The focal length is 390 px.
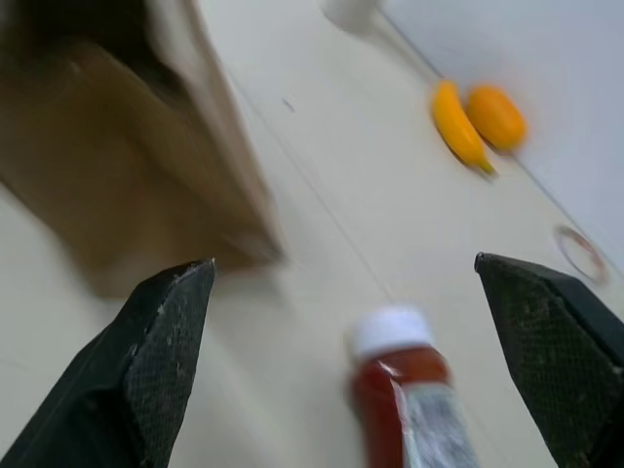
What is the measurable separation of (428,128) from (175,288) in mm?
535

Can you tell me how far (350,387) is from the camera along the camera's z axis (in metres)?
0.25

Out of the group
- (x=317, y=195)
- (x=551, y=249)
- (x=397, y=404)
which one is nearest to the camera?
(x=397, y=404)

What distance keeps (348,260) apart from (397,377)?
0.383 ft

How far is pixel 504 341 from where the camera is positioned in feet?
0.29

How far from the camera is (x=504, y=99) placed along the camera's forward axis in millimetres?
583

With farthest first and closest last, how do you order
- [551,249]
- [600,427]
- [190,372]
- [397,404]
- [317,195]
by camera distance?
[551,249], [317,195], [397,404], [190,372], [600,427]

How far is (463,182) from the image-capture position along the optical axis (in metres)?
0.50

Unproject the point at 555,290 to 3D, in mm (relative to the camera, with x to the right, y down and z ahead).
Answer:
(48, 11, 73)

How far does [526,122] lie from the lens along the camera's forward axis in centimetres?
59.0

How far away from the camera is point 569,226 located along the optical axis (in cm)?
57.6

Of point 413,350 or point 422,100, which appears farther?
point 422,100

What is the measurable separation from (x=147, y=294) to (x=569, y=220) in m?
0.67

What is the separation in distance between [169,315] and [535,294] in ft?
0.24

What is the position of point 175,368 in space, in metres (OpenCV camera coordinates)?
(-0.026, 0.026, 0.075)

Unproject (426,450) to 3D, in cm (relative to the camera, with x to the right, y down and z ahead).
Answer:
(5.8, 10.7, 18.7)

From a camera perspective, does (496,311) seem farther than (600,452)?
Yes

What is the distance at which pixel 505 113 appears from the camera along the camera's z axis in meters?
0.58

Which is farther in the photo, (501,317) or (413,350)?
(413,350)

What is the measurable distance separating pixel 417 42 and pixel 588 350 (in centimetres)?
72.1

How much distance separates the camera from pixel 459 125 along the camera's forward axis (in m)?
0.53

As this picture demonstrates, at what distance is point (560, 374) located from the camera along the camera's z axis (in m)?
0.07

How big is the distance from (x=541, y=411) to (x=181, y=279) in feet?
0.25
